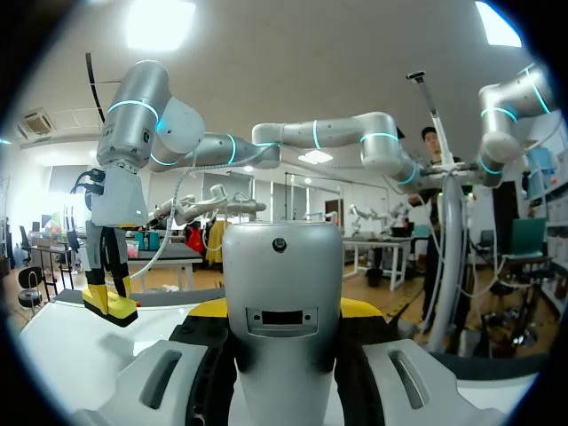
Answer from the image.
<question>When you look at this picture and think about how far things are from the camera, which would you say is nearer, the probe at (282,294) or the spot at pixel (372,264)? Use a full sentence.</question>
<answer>Of the probe at (282,294) and the spot at pixel (372,264), the lower depth value goes to the probe at (282,294).</answer>
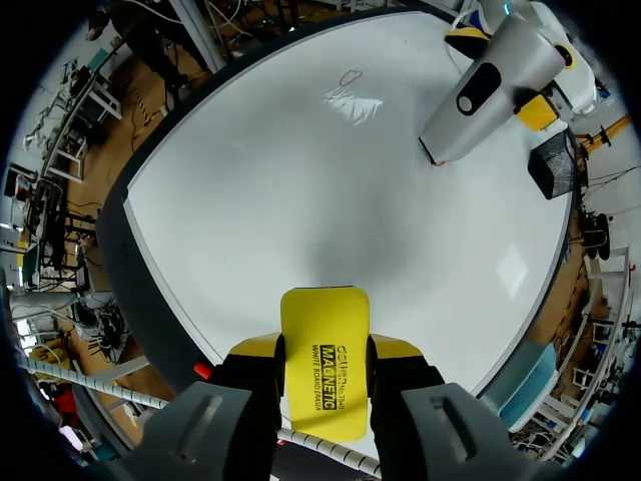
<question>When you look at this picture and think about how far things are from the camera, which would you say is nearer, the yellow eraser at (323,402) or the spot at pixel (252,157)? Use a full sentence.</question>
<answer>Of the yellow eraser at (323,402) and the spot at pixel (252,157), the lower depth value goes to the yellow eraser at (323,402).</answer>
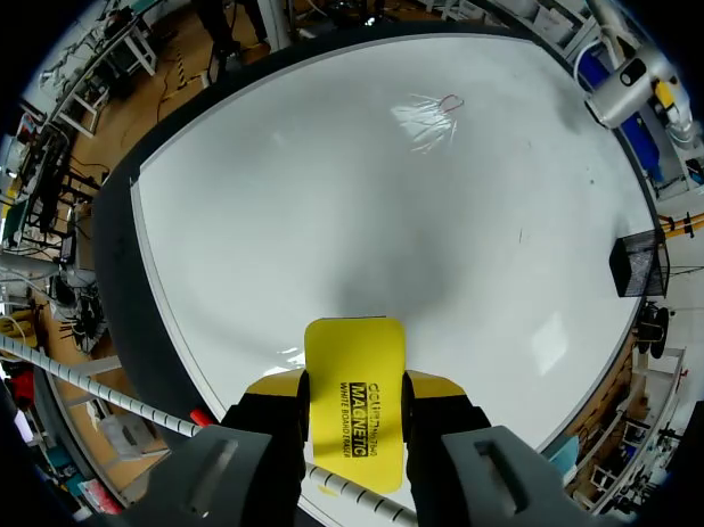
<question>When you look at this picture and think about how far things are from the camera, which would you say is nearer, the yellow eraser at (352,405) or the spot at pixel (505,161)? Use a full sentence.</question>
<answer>Of the yellow eraser at (352,405) and the spot at pixel (505,161), the lower depth value goes to the yellow eraser at (352,405).</answer>
